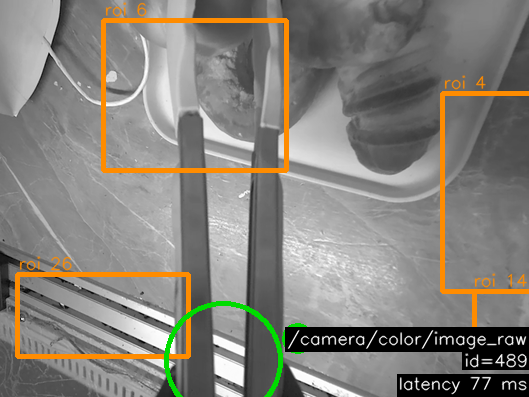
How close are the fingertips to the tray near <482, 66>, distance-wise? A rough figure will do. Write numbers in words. eight inches
